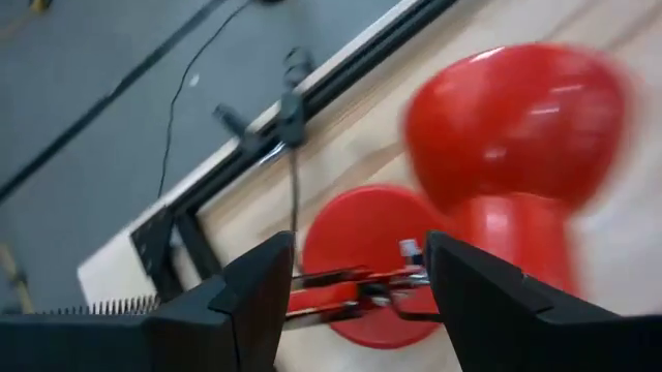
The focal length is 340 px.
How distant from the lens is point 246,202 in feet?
1.262

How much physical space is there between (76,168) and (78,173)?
31 mm

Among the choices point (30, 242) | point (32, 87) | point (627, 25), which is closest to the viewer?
point (627, 25)

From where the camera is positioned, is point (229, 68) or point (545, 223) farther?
point (229, 68)

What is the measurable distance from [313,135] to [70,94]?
2.101 m

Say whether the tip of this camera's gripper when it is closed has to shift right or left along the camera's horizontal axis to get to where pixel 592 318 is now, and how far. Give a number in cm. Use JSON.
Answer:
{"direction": "right", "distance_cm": 3.3}

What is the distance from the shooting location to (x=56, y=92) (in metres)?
1.878

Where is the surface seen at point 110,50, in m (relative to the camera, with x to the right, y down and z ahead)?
(-1.217, -0.760, 1.809)

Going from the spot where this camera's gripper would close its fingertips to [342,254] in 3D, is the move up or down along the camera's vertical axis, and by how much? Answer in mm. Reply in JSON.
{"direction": "down", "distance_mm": 42}

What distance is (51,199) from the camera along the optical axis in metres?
1.731

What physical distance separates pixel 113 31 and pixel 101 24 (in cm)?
11.7

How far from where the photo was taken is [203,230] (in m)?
0.395

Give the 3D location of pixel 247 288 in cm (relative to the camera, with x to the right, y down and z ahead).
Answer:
(-1.7, 2.0, 6.6)

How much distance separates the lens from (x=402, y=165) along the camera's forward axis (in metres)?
0.340

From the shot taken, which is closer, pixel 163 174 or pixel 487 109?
pixel 487 109

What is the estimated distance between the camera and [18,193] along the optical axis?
1.818 m

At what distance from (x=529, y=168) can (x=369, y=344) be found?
21.4 cm

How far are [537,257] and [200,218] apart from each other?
356 millimetres

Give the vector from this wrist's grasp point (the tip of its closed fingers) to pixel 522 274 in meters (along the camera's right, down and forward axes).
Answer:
(0.033, 0.000, -0.035)

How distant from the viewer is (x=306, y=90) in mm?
367

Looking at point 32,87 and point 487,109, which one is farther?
point 32,87

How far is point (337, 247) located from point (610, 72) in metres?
0.232

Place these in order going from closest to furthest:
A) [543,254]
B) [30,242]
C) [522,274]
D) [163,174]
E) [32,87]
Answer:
1. [522,274]
2. [543,254]
3. [163,174]
4. [30,242]
5. [32,87]

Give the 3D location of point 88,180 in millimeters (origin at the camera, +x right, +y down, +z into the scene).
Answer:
(-1236, -45, 1676)

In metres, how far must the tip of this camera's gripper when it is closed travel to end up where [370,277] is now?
0.116

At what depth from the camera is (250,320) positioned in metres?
0.066

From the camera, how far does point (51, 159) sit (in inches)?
70.44
